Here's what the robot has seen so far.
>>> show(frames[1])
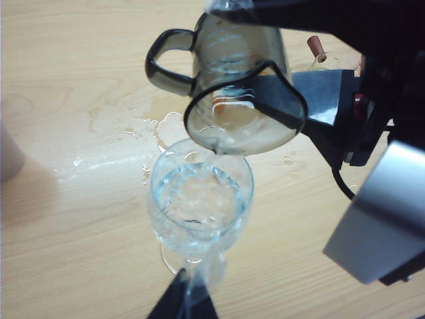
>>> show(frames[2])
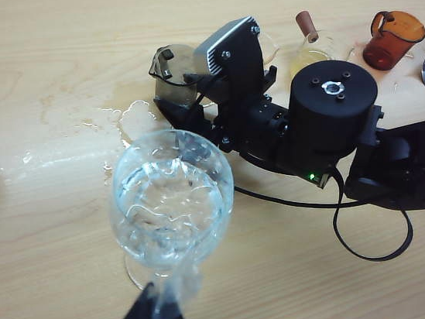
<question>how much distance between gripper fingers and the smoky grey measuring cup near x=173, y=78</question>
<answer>roughly 0.316 meters</answer>
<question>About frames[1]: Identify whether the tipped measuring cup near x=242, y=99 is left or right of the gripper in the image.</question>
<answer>right</answer>
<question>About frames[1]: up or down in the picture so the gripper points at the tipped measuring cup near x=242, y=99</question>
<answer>up</answer>
